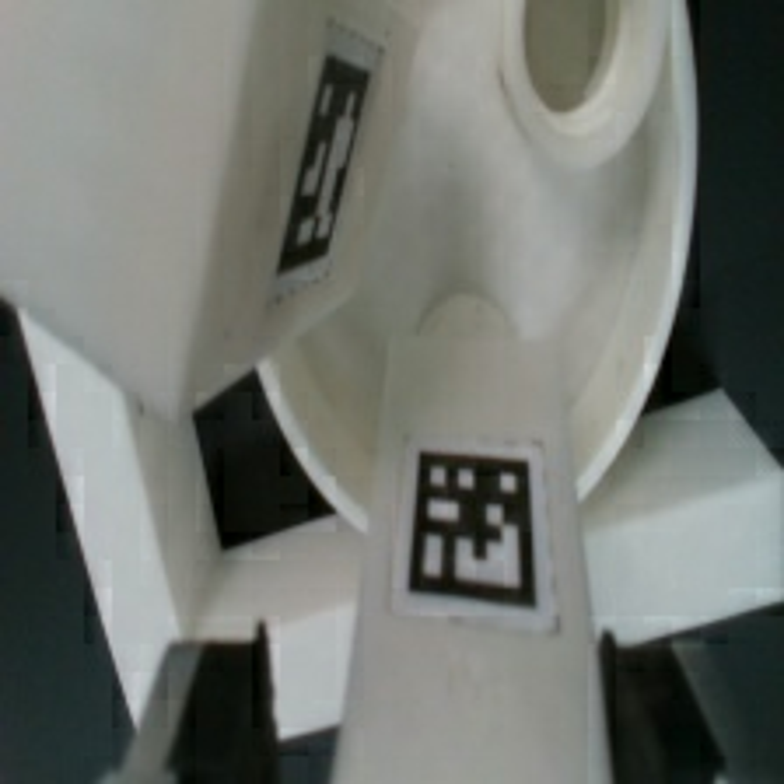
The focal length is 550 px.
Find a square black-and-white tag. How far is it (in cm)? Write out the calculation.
Location: (470, 523)
Opposite edges: (400, 535), (547, 535)
Span in the image = 547 − 400 = 147 px
True span ≈ 2.5 cm
Depth = focal length × true span / span in the image = 550 × 2.5 / 147 = 9.4 cm
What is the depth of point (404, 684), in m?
0.084
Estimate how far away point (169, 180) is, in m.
0.061
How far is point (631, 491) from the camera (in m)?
0.137
